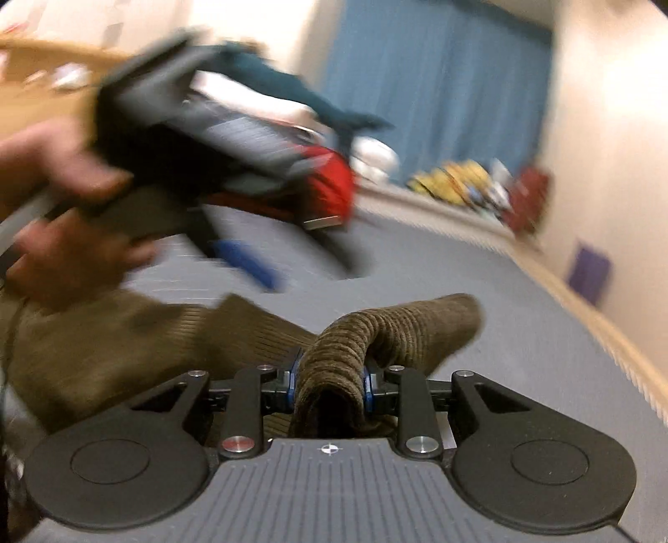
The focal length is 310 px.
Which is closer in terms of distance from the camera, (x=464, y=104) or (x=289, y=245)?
(x=289, y=245)

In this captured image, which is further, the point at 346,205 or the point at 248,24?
the point at 248,24

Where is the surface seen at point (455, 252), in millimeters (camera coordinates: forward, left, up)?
(1165, -484, 118)

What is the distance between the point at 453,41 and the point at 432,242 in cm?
173.8

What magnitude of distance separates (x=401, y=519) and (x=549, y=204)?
1.783 metres

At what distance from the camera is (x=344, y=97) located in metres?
1.961

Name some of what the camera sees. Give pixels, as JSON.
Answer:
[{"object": "pants", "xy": [375, 334]}]

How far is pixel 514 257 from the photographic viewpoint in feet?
4.590

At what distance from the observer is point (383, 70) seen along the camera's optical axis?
185.4cm

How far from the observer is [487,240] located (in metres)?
1.484

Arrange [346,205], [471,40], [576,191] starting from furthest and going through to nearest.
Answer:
[471,40], [576,191], [346,205]

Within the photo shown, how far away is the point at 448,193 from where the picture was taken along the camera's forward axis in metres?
1.583

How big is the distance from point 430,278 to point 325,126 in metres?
0.764

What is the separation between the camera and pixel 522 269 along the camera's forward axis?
1216 mm

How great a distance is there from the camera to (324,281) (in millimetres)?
662

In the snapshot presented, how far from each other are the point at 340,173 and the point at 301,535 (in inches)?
43.10

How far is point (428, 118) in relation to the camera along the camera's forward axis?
6.266 feet

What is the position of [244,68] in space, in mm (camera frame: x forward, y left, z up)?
(1065, 373, 907)
